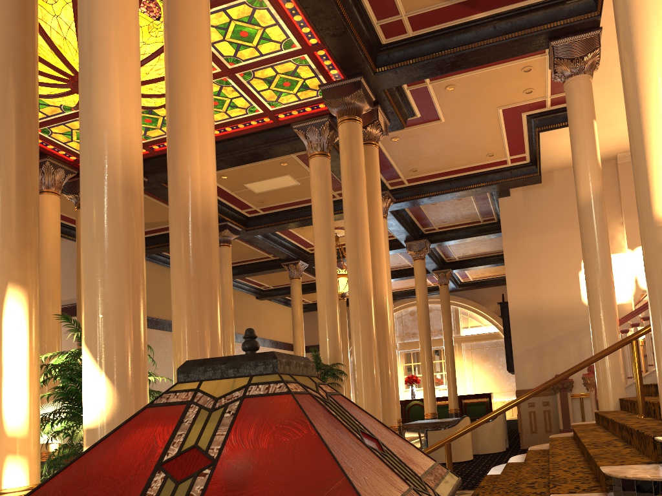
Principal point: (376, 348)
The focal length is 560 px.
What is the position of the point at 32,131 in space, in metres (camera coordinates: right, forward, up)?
(-2.27, 3.69, 1.42)

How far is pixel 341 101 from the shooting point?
807 centimetres

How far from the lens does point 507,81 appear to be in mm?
8960

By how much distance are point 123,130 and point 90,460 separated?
349 cm

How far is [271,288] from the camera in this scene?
2219 cm

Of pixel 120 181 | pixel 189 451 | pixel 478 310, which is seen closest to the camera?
pixel 189 451

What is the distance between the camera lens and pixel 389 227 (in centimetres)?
1482

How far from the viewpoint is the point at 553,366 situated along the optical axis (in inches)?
499

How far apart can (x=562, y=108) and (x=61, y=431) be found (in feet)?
30.9

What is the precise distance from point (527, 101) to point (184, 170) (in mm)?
7394

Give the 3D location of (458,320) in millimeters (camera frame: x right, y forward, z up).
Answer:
(3621, 24516, 1224)

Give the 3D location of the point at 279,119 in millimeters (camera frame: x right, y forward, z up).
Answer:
(-1675, 9522, 3870)

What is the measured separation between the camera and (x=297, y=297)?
56.9 ft

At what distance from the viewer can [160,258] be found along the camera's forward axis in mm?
16592

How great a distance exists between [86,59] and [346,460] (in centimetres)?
386

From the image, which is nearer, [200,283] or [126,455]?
[126,455]

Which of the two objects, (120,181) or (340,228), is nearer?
(120,181)

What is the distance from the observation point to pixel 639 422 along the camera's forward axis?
14.5ft

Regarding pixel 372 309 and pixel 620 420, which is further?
pixel 372 309

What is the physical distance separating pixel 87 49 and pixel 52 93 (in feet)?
16.7

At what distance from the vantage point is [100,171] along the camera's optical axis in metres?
3.25

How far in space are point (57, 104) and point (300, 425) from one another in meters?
10.2

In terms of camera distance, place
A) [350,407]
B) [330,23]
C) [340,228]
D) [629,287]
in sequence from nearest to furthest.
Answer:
[350,407]
[330,23]
[629,287]
[340,228]
